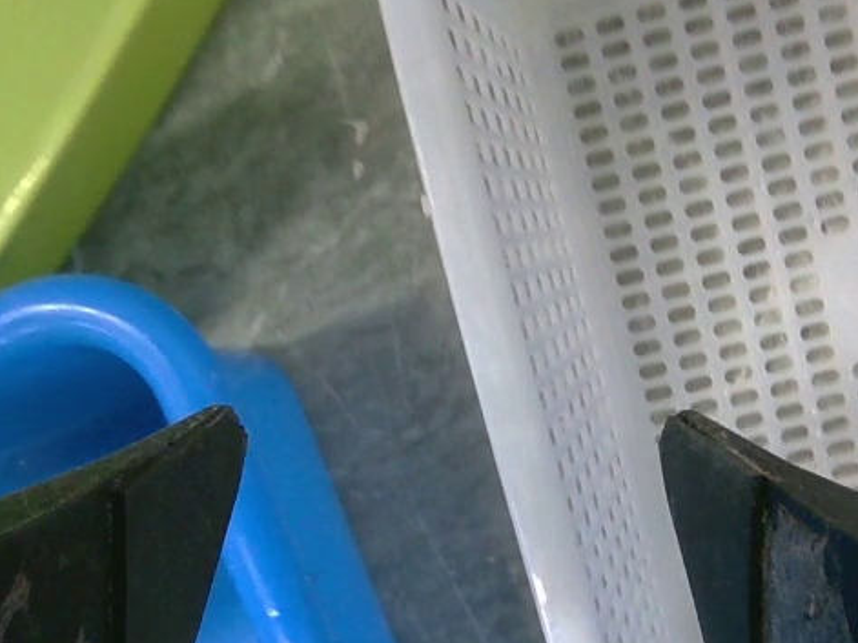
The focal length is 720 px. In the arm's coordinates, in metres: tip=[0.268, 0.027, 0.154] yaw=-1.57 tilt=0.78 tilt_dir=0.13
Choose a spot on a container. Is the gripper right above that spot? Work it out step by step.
Container: at (729, 139)
Spot straight below the gripper: (487, 382)
Gap right in the picture ~ 0.081 m
Gap up in the picture ~ 0.079 m
Picture right, in the arm's axes = (cos(yaw), sin(yaw)) = (cos(-1.57), sin(-1.57)) = (0.001, -1.000)
Picture up, in the arm's axes = (-sin(yaw), cos(yaw)) = (1.000, 0.001)
Move = gap right * picture right + gap up * picture up = 0.081 * (0.001, -1.000) + 0.079 * (1.000, 0.001) = (0.079, -0.081) m
New position = tip + move = (0.268, 0.027) + (0.079, -0.081) = (0.347, -0.054) m
Distance to move = sqrt(0.079**2 + (-0.081)**2) = 0.113 m
Lined up (within 0.02 m)? 0.113 >= 0.02, so no
